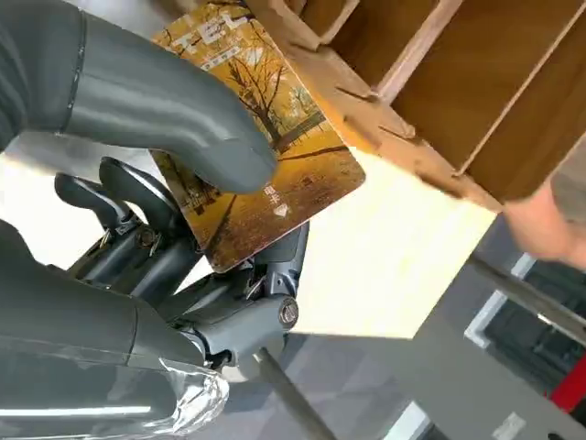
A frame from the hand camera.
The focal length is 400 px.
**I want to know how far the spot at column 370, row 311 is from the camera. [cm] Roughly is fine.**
46 cm

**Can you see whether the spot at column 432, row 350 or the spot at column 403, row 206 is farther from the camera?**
The spot at column 432, row 350

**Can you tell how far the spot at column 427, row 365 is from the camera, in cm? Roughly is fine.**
102 cm

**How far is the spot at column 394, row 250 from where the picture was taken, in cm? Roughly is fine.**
43 cm

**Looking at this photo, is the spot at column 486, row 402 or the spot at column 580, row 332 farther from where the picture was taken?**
The spot at column 580, row 332

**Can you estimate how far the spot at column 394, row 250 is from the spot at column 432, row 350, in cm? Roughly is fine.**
72 cm

